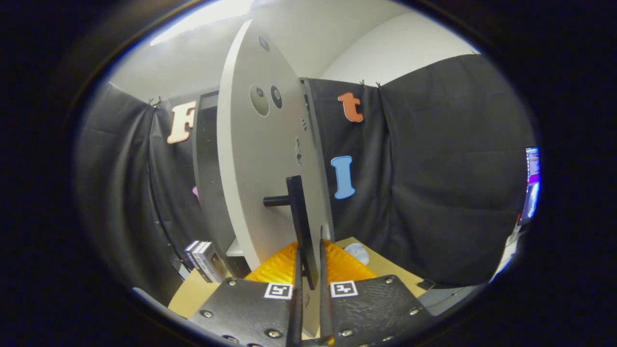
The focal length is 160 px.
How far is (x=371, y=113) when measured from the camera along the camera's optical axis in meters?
1.007

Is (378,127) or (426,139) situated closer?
(426,139)

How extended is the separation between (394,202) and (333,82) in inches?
43.70

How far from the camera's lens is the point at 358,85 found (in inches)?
38.63

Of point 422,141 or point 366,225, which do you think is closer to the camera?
point 422,141

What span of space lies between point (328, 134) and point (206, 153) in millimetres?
709

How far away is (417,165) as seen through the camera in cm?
85.8

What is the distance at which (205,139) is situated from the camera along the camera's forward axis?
1.423ft

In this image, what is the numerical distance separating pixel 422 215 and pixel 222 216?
3.643ft

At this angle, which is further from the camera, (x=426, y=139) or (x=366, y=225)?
(x=366, y=225)

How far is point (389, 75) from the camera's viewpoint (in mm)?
929

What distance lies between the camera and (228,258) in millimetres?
421

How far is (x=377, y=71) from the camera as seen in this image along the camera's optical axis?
1036 millimetres

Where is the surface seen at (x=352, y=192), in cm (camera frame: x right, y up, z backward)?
(26.0, -9.5, -99.5)

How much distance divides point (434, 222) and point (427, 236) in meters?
0.134

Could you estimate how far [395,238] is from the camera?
1.067m

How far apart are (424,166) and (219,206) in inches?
43.32

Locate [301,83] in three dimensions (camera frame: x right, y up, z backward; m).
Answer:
(-0.034, 0.342, -0.404)

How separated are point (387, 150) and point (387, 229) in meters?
0.692

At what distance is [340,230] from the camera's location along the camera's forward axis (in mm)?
1004

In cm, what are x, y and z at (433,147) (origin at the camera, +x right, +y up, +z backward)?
(72.2, 22.3, -72.4)
